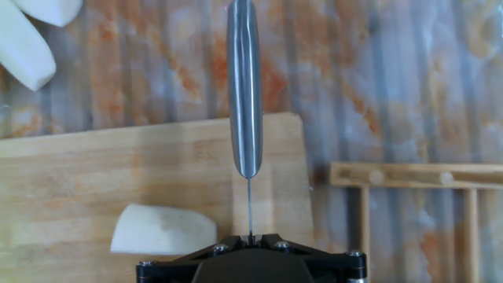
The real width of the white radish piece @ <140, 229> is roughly 4 cm.
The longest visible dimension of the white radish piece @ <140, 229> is 8 cm.
